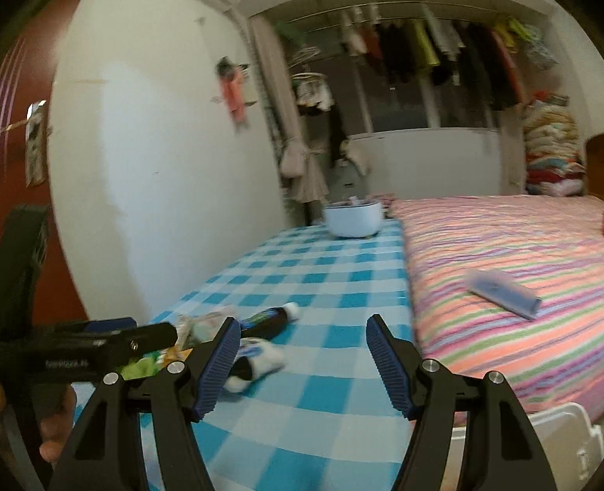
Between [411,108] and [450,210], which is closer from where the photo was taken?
[450,210]

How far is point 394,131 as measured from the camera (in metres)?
2.352

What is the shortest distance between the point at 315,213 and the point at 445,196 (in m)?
1.525

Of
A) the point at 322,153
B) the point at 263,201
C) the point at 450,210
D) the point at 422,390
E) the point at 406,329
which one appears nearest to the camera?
the point at 422,390

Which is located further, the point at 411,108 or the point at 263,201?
the point at 411,108

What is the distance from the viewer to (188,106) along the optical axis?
885mm

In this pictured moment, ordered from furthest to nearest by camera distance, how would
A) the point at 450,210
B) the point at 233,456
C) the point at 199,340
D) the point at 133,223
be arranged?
the point at 450,210
the point at 133,223
the point at 199,340
the point at 233,456

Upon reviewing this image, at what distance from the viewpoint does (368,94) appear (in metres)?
2.296

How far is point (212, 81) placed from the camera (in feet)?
3.354

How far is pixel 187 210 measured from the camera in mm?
903

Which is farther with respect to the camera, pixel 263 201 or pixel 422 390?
pixel 263 201

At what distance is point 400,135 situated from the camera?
2340 mm

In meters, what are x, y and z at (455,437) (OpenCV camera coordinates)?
(0.143, 0.175, 0.133)

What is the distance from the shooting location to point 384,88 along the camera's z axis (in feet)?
7.288

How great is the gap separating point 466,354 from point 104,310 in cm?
85.0

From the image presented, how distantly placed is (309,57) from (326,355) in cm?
224.7

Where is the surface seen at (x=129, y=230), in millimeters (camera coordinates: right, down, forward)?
(-559, -55, 636)

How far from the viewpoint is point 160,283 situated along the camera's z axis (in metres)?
0.740

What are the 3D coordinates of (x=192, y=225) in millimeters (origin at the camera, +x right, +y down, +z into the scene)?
(-454, -87, 925)

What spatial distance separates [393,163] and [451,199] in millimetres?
1378

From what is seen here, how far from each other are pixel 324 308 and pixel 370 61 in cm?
244.7

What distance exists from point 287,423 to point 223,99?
1.435 m

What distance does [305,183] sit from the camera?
6.162 feet
